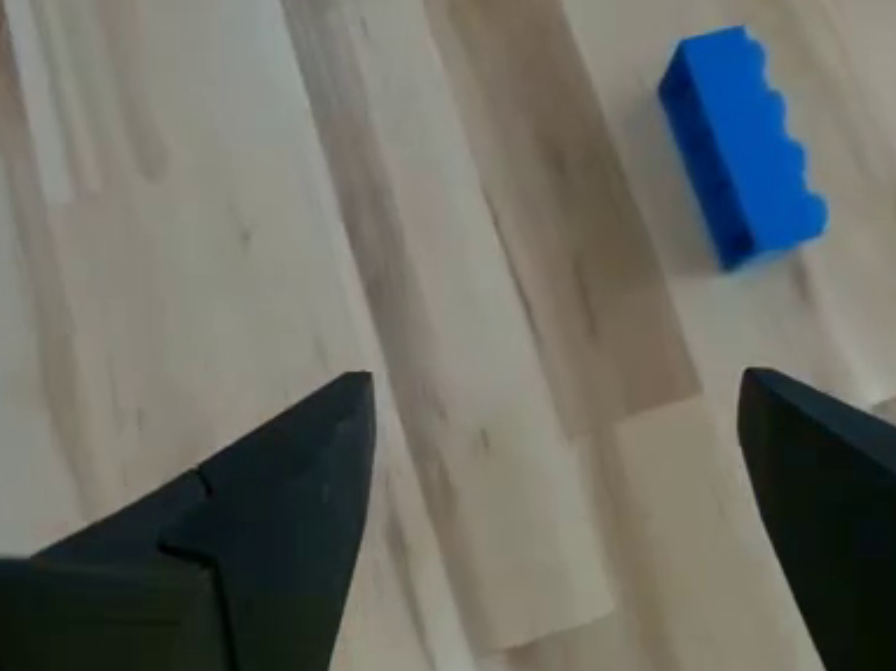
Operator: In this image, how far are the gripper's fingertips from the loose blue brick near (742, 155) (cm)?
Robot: 12.3
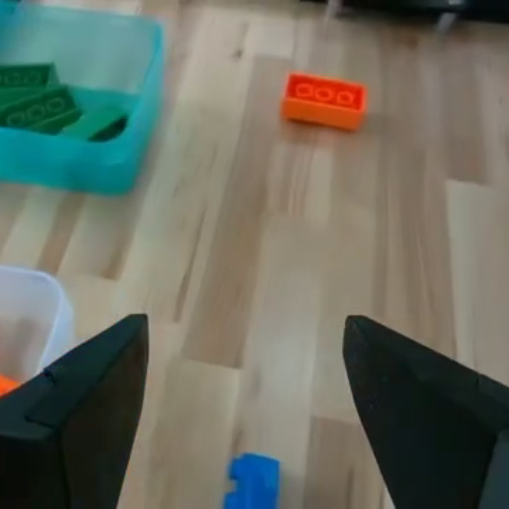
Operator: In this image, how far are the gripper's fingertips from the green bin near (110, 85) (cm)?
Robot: 34.3
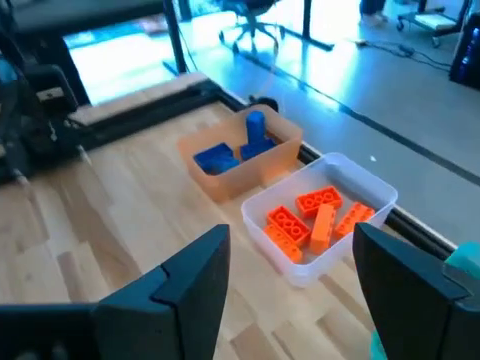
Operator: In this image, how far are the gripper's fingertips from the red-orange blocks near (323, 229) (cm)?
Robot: 33.6
